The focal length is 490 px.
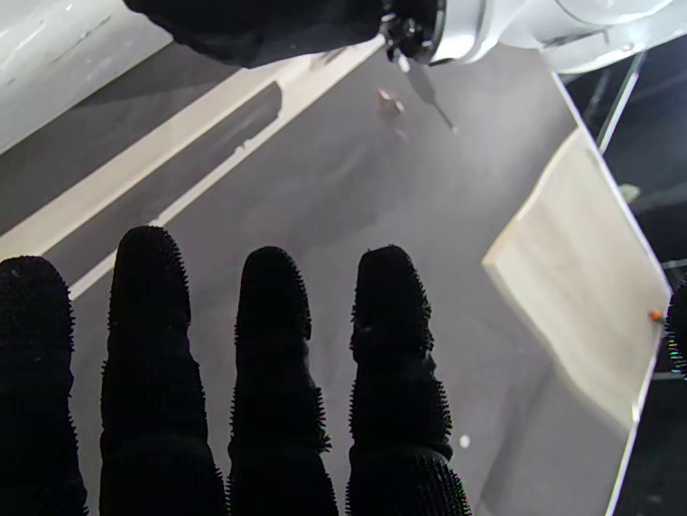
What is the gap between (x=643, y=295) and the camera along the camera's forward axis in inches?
54.25

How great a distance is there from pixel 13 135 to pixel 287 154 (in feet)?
1.206

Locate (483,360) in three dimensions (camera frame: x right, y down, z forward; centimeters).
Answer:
(25.0, 18.6, 94.5)

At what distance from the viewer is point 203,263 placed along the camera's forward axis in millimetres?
621

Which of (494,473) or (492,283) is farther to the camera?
(492,283)

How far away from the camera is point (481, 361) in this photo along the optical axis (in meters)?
0.941

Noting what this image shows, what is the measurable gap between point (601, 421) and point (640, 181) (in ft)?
12.334

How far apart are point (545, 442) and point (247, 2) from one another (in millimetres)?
1021

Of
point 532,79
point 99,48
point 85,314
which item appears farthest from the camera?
point 532,79

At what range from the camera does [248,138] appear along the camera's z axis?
69.1 centimetres

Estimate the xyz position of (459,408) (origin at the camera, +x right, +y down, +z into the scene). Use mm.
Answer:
(195, 258, 884)

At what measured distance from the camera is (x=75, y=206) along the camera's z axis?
20.76 inches

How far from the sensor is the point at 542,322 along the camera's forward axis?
1.079m

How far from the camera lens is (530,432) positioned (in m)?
0.997

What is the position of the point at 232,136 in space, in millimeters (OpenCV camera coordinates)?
(-156, -170, 674)

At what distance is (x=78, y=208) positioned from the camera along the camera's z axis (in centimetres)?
53.0

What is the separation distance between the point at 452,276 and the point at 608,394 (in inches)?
21.72

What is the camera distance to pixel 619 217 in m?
1.364

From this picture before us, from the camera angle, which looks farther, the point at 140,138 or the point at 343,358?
the point at 343,358

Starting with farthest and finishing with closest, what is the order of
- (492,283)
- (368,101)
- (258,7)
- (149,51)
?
(492,283), (368,101), (149,51), (258,7)

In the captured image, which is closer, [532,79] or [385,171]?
[385,171]

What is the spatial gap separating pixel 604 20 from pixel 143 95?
51.0 centimetres

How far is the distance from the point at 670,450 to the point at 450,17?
3.346m
